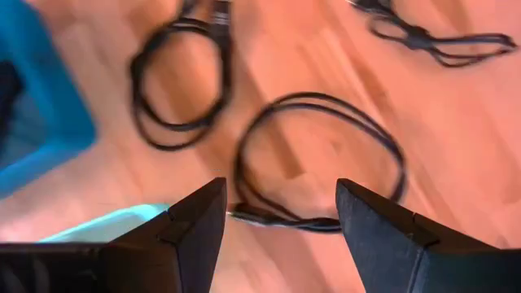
How much left-right adjustment before the fingers are lined up with the blue bin @ (51, 127), in cm? 18.0 cm left, approximately.
how far do I still have to push forward to be even with the blue bin @ (51, 127)
In cm, please. 10.6 cm in the pointing direction.
